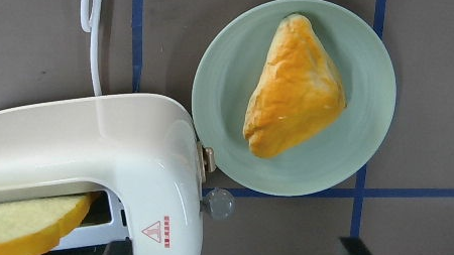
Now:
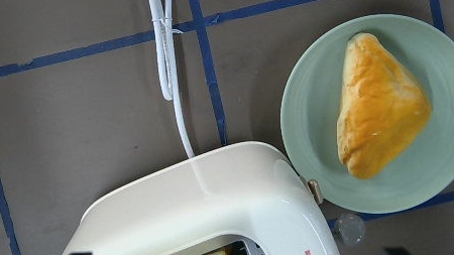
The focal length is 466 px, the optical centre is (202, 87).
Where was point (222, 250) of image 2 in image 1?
[85, 195]
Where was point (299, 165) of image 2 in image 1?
[201, 130]
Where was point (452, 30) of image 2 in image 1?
[389, 34]
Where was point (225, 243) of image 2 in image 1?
[88, 189]
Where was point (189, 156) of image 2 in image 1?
[95, 94]
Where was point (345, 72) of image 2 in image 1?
[270, 49]
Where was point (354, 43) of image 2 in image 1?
[287, 23]
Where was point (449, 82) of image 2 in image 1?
[370, 84]
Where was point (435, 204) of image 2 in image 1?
[325, 197]
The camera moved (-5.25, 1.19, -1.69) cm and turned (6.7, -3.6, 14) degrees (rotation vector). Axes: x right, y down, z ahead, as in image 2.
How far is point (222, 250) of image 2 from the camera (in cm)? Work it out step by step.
Same point in image 1: (85, 195)
Lens distortion: small
With the camera's turn undone = (85, 195) rotated by (-6.7, 3.6, -14) degrees = (149, 275)
Shift in x = 149 - 222 = -73 px
Pixels from centre = 149 - 202 = -53 px
Depth = (focal length * move right - pixels from centre * move ahead) / shift = (466 * (-5.25) - (-53) * (-1.69)) / (-73) = (-2446.5 - 89.57) / (-73) = -2536.07 / (-73) = 34.7 cm
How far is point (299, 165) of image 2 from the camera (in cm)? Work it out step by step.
Same point in image 1: (201, 130)
Lens distortion: small
With the camera's turn undone = (201, 130) rotated by (-6.7, 3.6, -14) degrees = (248, 181)
Shift in x = 248 - 299 = -51 px
Pixels from centre = 248 - 202 = 46 px
Depth = (focal length * move right - pixels from centre * move ahead) / shift = (466 * (-5.25) - 46 * (-1.69)) / (-51) = (-2446.5 - (-77.74)) / (-51) = -2368.76 / (-51) = 46.4 cm
